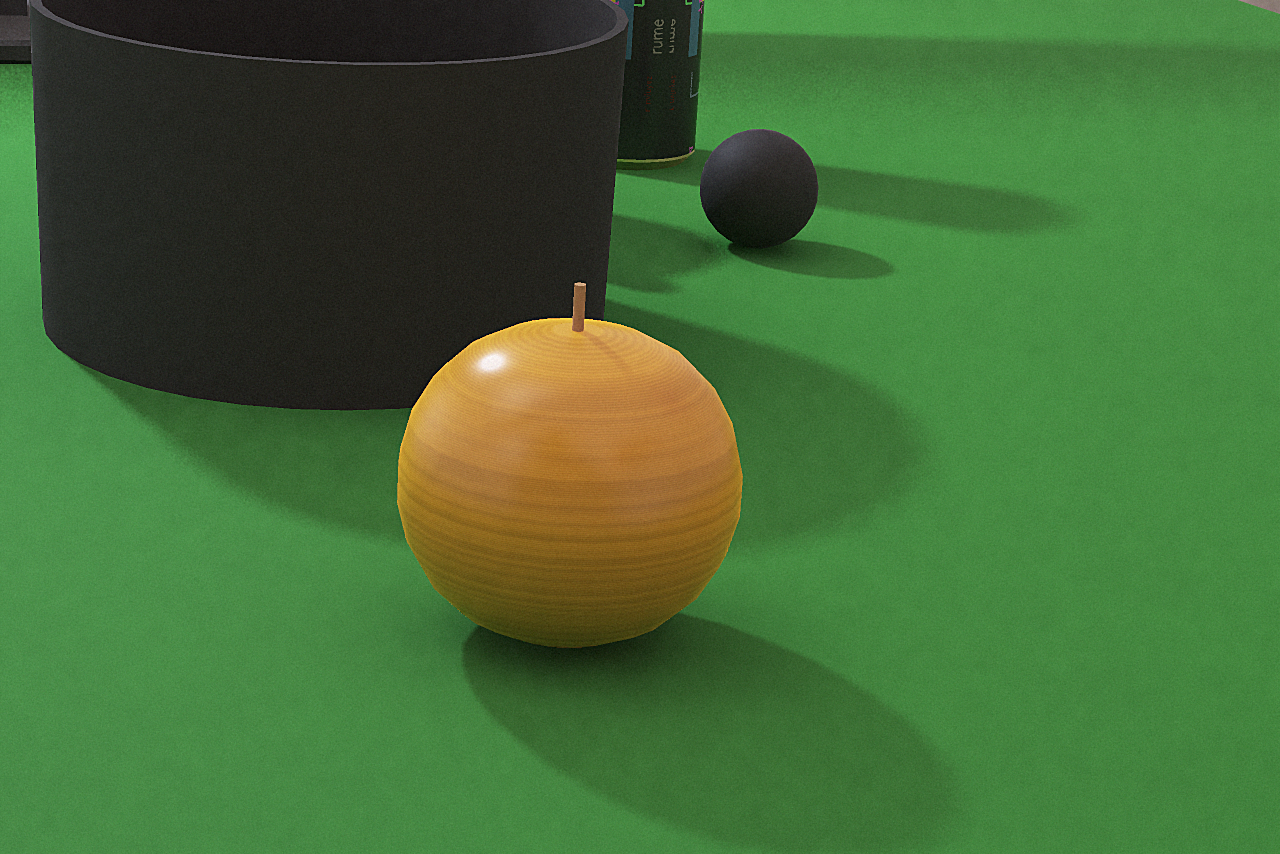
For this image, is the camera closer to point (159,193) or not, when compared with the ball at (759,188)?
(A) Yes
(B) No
A

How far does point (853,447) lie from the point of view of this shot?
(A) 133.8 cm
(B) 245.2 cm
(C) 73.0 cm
C

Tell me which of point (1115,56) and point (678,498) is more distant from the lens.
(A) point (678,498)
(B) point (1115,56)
B

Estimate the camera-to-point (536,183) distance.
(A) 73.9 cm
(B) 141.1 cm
A

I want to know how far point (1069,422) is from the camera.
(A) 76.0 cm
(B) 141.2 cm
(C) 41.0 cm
A

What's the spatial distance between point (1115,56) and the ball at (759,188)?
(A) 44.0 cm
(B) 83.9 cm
A

